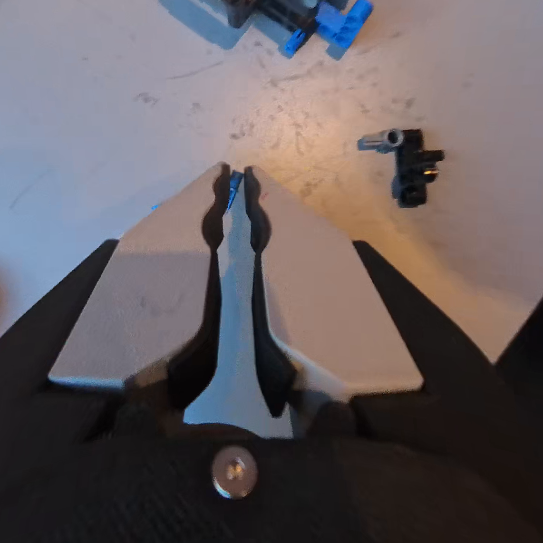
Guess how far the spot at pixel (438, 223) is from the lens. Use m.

about 0.169 metres

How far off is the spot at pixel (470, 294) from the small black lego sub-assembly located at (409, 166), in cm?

about 6.1 centimetres

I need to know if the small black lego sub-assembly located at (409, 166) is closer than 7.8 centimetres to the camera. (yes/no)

no

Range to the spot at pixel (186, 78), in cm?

about 15.0 centimetres

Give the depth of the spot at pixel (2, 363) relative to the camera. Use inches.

about 2.6 inches

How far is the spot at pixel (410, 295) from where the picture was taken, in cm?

about 8.5 centimetres

